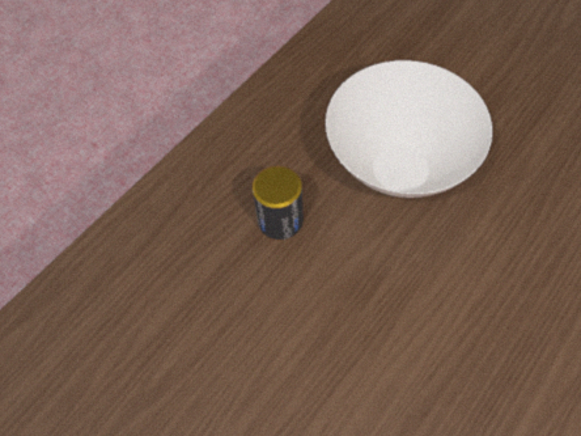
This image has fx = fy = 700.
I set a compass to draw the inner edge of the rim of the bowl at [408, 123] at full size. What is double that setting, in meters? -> 0.253
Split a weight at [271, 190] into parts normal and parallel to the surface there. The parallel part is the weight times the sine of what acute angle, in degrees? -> 0
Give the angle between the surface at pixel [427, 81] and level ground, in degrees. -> 63
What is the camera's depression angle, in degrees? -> 61
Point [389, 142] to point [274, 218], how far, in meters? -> 0.273
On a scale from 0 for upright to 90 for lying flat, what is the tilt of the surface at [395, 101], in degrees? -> 33
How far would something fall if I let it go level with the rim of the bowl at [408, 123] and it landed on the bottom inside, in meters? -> 0.127
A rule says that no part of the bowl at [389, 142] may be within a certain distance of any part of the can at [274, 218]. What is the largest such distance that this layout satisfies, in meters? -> 0.065
